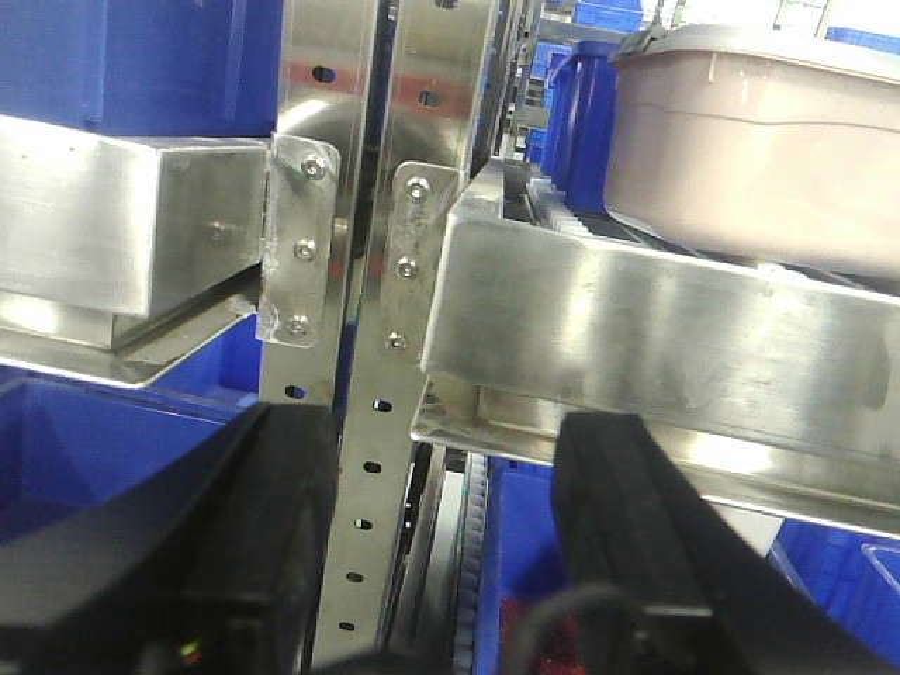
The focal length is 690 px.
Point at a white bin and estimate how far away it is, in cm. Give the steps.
Location: (760, 141)
Edge pixels: (750, 258), (768, 30)
Size in the image = sqrt((768 - 750)^2 + (258 - 30)^2) = 229 px
Physical size ≈ 16.2 cm
Distance from the camera = focal length * physical size / size in the image = 690 * 16.2 / 229 = 48.8 cm
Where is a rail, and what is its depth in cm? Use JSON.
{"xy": [675, 339], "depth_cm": 27.4}
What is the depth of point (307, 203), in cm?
39.5
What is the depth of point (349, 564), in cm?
49.7
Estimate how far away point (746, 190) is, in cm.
49.7
